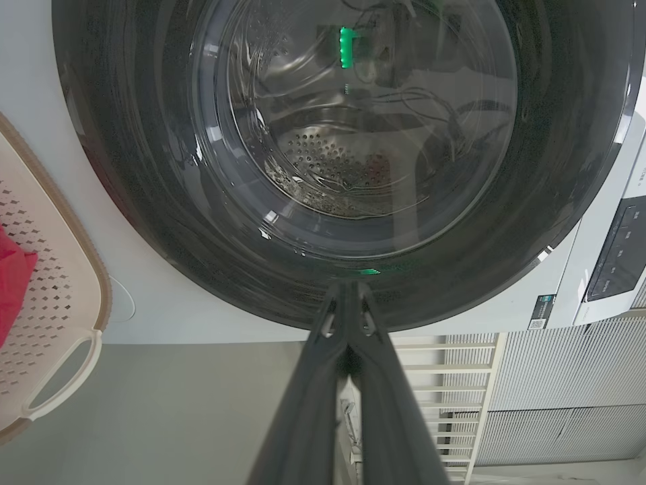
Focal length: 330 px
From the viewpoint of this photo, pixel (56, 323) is 437 mm away.
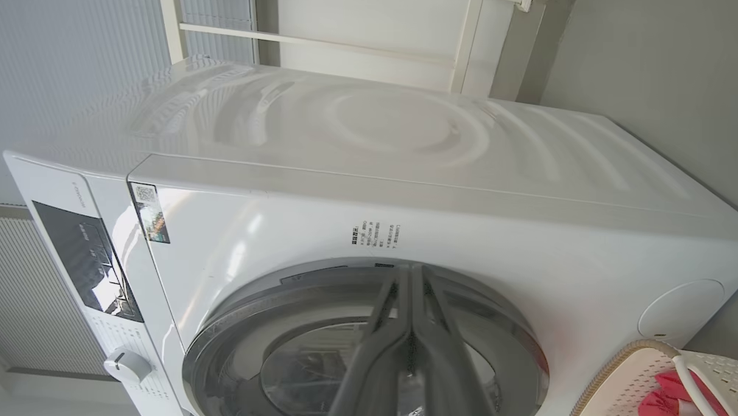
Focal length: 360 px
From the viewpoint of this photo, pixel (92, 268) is 412 mm away.
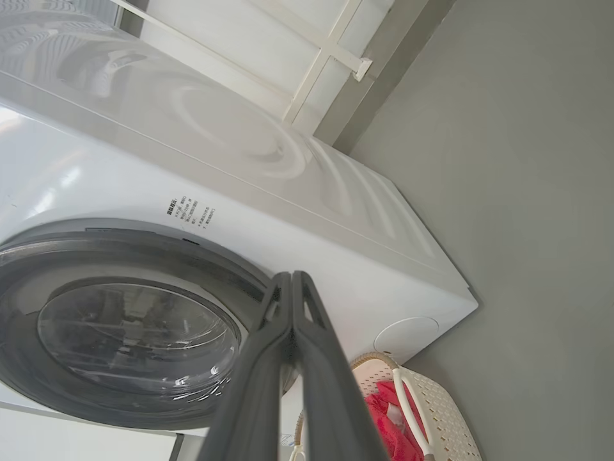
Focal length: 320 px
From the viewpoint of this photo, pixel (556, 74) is 600 mm away.
